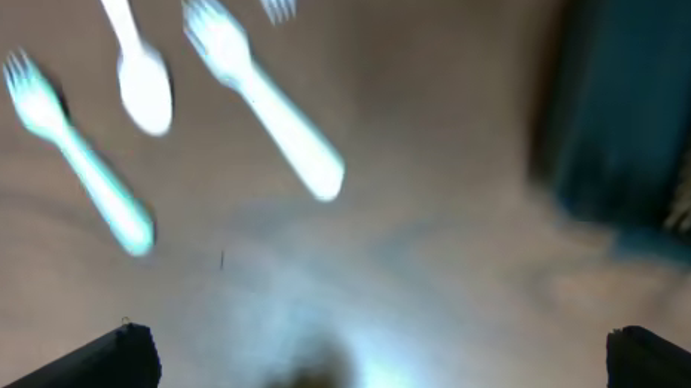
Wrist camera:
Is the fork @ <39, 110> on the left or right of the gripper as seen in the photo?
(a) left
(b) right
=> (a) left
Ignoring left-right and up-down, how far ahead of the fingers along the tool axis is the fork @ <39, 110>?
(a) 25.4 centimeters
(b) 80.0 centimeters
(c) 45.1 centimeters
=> (a) 25.4 centimeters
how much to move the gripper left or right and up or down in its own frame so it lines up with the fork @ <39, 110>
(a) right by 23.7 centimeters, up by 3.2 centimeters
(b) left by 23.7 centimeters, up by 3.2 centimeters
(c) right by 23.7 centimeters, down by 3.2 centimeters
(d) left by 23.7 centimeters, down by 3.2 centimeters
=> (d) left by 23.7 centimeters, down by 3.2 centimeters
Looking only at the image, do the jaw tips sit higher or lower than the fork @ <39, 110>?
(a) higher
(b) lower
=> (b) lower
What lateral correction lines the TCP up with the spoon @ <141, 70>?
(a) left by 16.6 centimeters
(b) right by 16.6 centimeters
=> (a) left by 16.6 centimeters
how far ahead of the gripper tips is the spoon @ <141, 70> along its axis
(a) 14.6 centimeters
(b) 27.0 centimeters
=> (b) 27.0 centimeters
